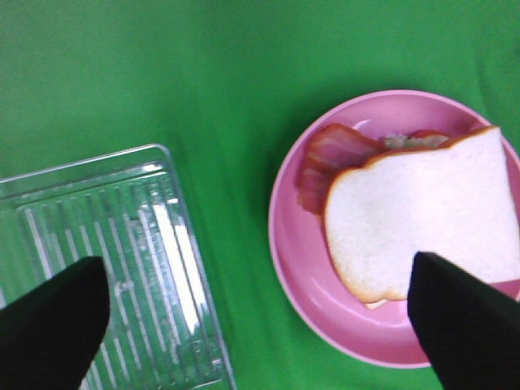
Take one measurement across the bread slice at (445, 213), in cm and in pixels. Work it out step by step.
Physical span ≈ 13.0 cm
Opposite edges: (325, 237), (512, 200)
Span in the image = √((512 - 325)² + (237 - 200)²) = 191 px
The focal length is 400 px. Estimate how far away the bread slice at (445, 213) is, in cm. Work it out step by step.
Distance = focal length · physical span / span in the image = 400 · 13.0 / 191 = 27.2 cm
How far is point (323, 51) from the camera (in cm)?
31.7
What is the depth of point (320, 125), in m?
0.295
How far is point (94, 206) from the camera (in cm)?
30.6
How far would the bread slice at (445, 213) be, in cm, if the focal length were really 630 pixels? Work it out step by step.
Distance = focal length · physical span / span in the image = 630 · 13.0 / 191 = 42.9 cm
